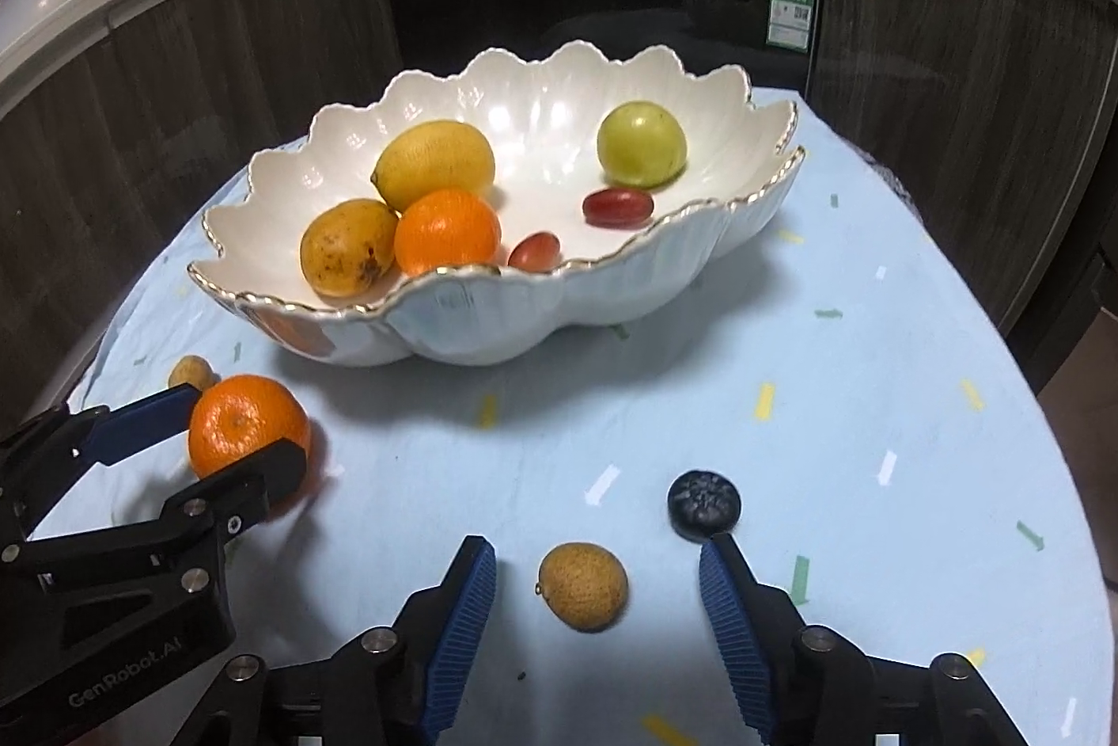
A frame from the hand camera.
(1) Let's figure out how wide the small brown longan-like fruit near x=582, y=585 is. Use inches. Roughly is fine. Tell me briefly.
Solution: I'd say 1 inch.
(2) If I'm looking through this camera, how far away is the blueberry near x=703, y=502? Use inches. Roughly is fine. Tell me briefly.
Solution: The camera is 5 inches from the blueberry near x=703, y=502.
